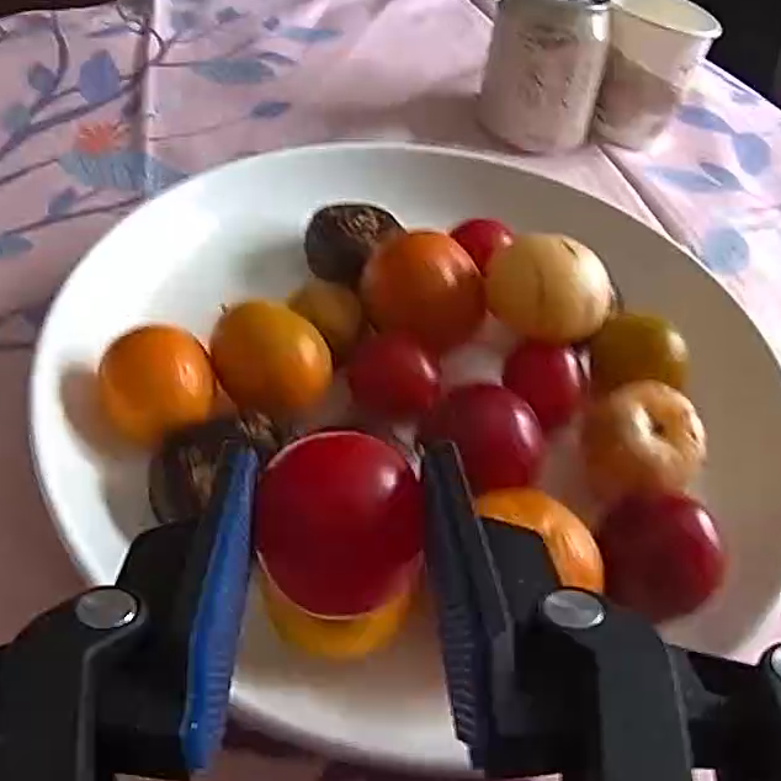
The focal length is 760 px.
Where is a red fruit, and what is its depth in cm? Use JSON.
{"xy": [493, 428], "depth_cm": 20.3}
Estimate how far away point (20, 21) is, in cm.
46.8
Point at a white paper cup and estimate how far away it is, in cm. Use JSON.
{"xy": [664, 33], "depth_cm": 36.1}
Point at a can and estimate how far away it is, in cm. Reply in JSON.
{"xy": [547, 44], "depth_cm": 36.2}
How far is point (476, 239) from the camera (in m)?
0.29
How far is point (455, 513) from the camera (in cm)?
9.8
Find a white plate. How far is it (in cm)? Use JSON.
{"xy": [219, 239], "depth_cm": 29.0}
